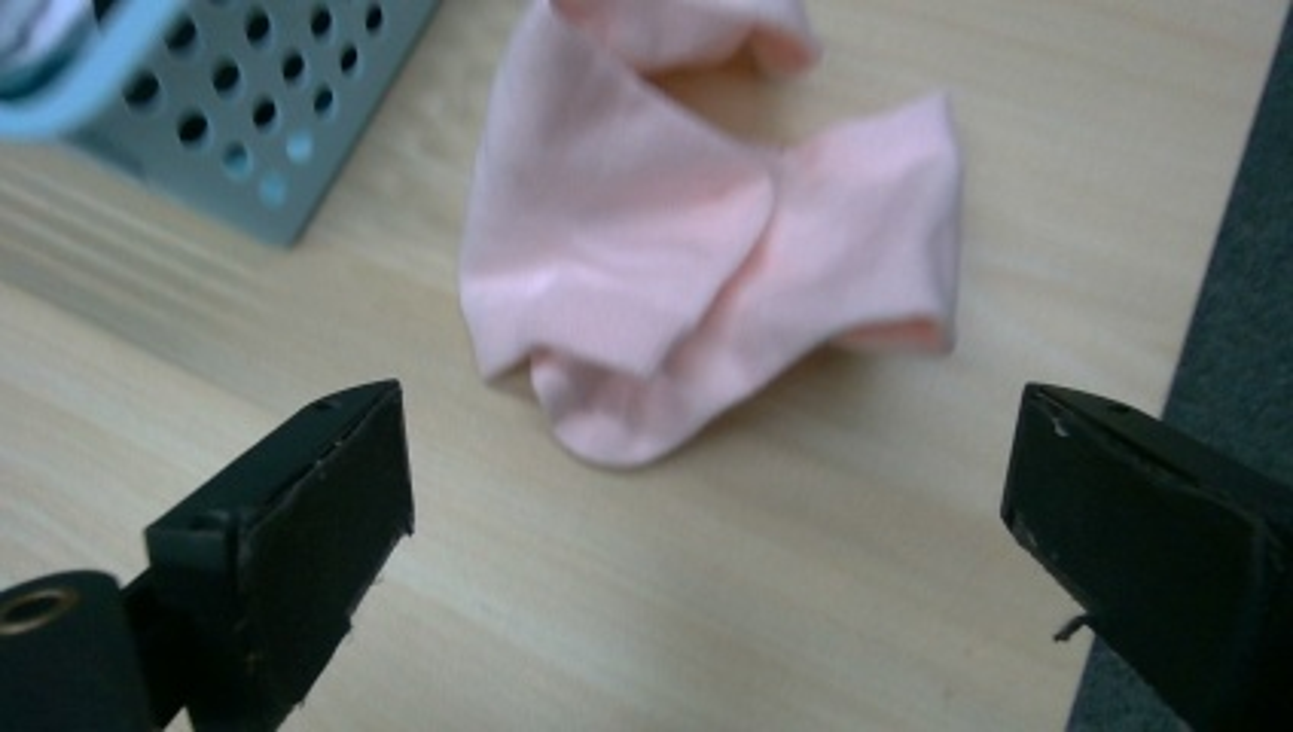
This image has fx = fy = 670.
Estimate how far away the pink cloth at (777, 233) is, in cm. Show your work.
Actual span ~ 14.5 cm
Endpoints: (468, 233), (956, 233)
Span in pixels = 956 - 468 = 488 px
Distance = focal length * actual span / span in pixels = 670 * 14.5 / 488 = 19.9 cm
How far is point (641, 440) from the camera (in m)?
0.186
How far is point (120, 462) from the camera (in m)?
0.200
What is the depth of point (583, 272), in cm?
19.8
